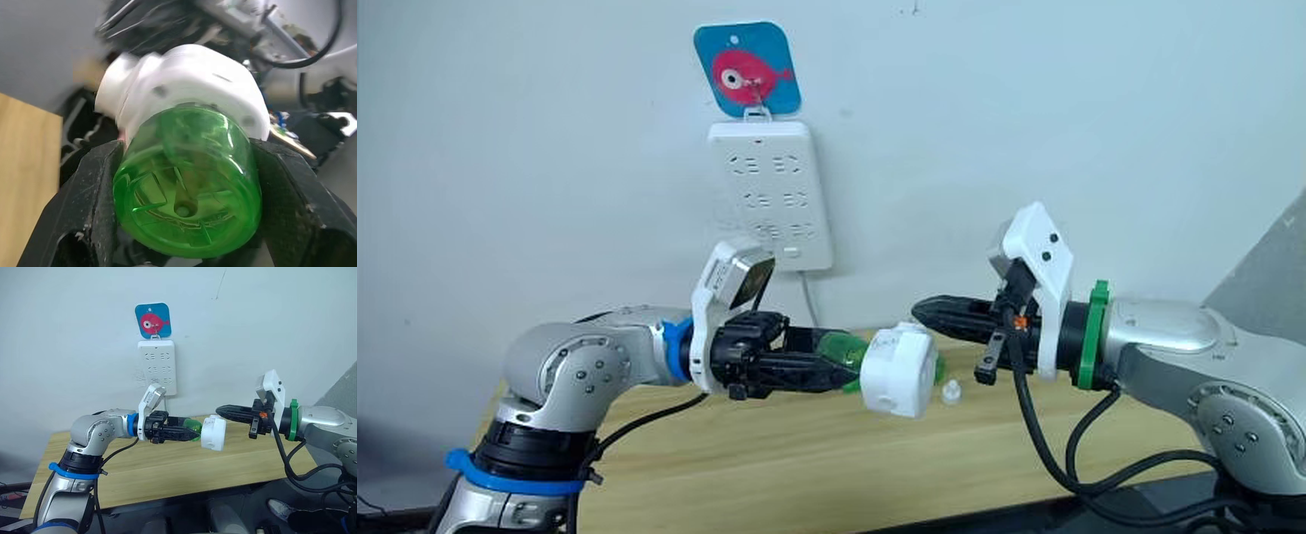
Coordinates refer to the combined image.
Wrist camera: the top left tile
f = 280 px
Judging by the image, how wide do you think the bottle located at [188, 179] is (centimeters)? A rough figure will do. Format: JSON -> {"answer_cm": 4}
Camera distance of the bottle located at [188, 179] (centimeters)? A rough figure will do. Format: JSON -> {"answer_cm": 8}
